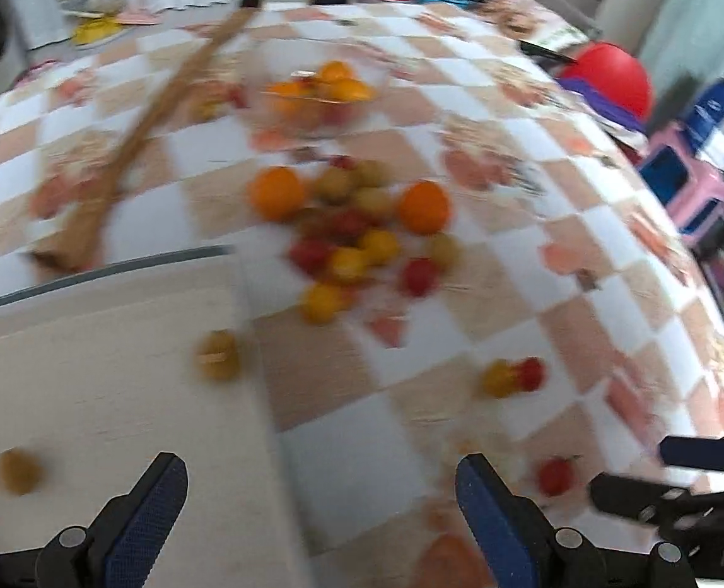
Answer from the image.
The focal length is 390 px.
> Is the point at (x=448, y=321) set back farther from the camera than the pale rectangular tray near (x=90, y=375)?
yep
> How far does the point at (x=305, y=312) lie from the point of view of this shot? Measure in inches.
8.8
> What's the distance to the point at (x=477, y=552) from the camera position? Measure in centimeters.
17.6
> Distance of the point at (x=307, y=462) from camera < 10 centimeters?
nope
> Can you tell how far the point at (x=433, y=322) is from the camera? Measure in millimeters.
239
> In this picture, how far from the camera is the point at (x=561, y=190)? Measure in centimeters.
33.9
